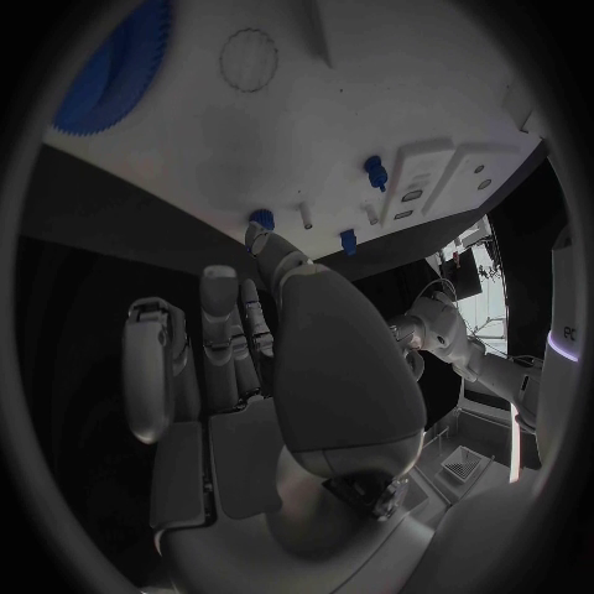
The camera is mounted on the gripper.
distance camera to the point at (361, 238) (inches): 9.3
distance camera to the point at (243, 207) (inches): 4.8
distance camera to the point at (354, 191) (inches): 5.2
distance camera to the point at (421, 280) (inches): 47.0
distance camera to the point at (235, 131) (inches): 2.6
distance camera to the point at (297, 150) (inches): 3.4
